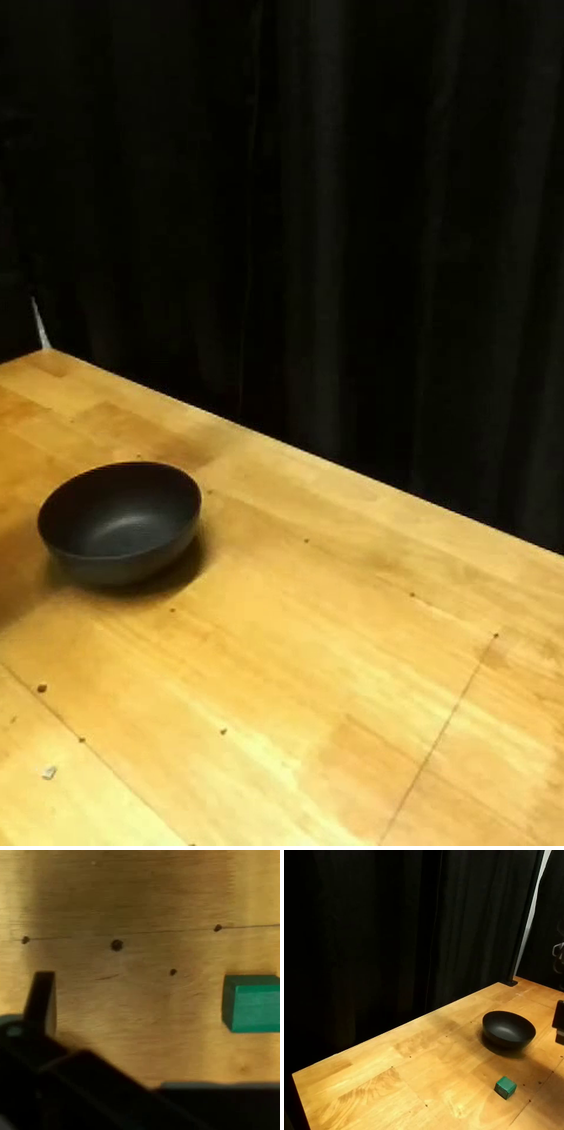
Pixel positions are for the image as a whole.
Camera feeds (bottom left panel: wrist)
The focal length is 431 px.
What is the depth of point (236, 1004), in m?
0.32
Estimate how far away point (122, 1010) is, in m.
0.34
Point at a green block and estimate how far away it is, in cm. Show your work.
Position in the image: (258, 1005)
Edge pixels: (256, 974), (256, 1032)
Size in the image = 1032 − 974 = 58 px
True size ≈ 4.4 cm
Depth = focal length × true size / size in the image = 431 × 4.4 / 58 = 32.7 cm
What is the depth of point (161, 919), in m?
0.33
